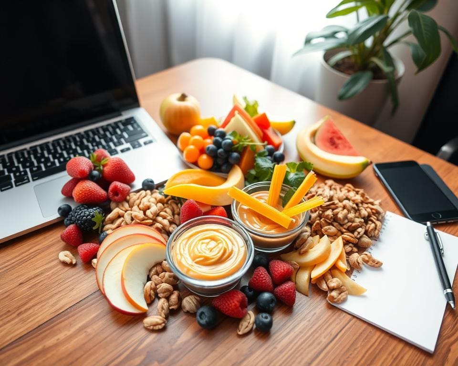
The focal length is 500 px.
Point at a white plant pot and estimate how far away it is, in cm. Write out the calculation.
Pixel: (359, 101)
Opposite edges: (317, 85), (386, 97)
Size in the image = sqrt((386 - 317)^2 + (97 - 85)^2) = 70 px
Real size ≈ 13.2 cm
Depth = focal length * real size / size in the image = 500 * 13.2 / 70 = 94.3 cm
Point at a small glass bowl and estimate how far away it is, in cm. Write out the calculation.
Pixel: (209, 284)
Opposite edges: (199, 217), (219, 293)
Size in the image = sqrt((219 - 199)^2 + (293 - 217)^2) = 79 px
Real size ≈ 8.4 cm
Depth = focal length * real size / size in the image = 500 * 8.4 / 79 = 53.2 cm
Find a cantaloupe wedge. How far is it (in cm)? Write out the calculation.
Pixel: (210, 192)
Opposite edges: (165, 194), (244, 183)
Size in the image = sqrt((244 - 165)^2 + (194 - 183)^2) = 80 px
Real size ≈ 9.7 cm
Depth = focal length * real size / size in the image = 500 * 9.7 / 80 = 60.6 cm
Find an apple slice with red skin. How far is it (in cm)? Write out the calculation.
Pixel: (140, 271)
Opposite edges: (130, 302), (149, 243)
Size in the image = sqrt((149 - 130)^2 + (302 - 243)^2) = 62 px
Real size ≈ 6.8 cm
Depth = focal length * real size / size in the image = 500 * 6.8 / 62 = 54.8 cm
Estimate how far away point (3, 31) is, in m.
0.642
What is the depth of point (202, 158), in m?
0.665
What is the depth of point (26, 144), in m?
0.709
